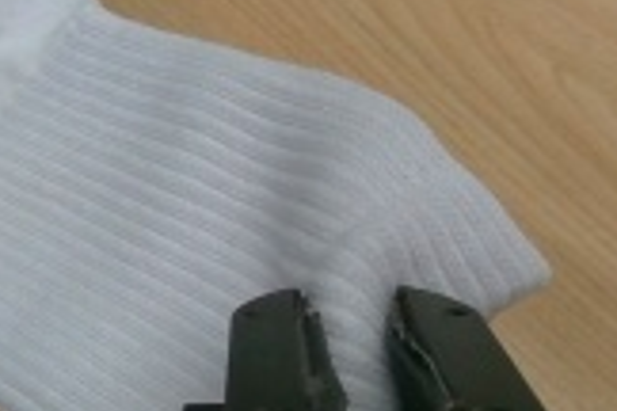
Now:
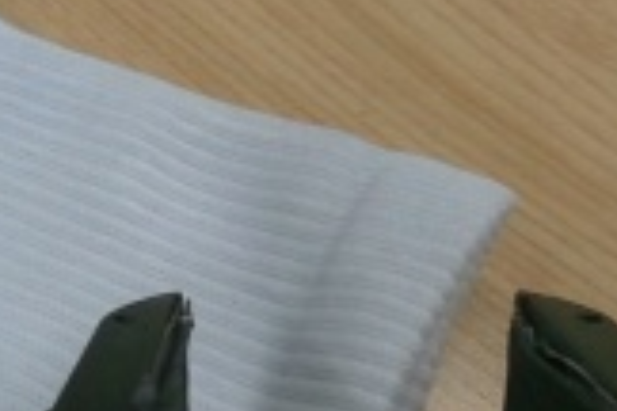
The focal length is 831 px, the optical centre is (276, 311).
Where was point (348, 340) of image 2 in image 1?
out of view
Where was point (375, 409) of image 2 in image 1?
out of view
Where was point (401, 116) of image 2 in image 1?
out of view
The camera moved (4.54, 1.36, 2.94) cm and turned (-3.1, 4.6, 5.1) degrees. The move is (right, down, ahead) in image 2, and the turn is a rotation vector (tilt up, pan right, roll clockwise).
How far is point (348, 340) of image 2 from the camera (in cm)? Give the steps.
In image 1: out of view, so can't triangulate
Depth by eye ≈ 11.0 cm
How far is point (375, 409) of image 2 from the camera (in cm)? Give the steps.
In image 1: out of view, so can't triangulate
Depth by eye ≈ 10.3 cm
